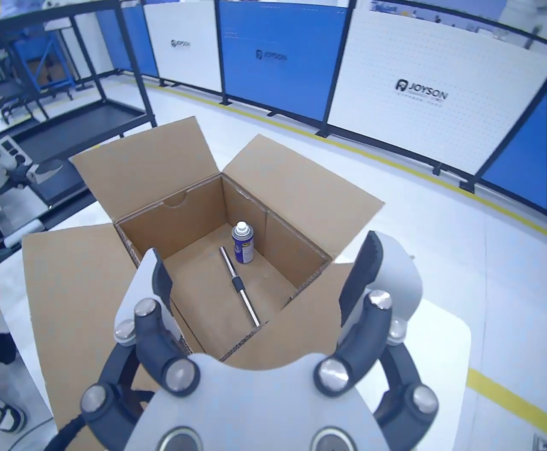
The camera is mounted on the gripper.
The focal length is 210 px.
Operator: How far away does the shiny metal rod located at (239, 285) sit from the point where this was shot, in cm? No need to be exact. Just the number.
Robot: 43
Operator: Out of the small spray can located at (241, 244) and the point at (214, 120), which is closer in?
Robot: small spray can located at (241, 244)
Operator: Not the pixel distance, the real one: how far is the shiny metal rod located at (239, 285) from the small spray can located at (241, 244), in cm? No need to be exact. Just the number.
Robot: 9
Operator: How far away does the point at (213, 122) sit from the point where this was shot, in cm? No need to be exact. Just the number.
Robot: 220
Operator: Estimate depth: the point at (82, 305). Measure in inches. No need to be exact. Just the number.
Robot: 9
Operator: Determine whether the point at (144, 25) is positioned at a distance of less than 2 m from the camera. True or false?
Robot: False.
